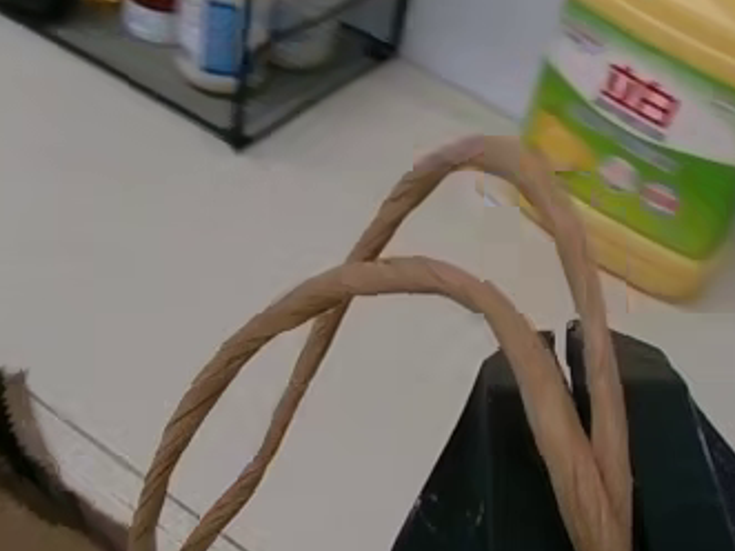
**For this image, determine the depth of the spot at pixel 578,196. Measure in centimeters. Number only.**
51.5

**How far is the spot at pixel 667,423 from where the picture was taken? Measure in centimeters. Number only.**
6.9

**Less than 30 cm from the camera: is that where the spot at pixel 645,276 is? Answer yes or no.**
No

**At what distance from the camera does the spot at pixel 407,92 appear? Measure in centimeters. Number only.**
63.7

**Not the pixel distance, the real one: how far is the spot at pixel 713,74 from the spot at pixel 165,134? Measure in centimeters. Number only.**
32.1

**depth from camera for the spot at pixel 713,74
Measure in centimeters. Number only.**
43.4

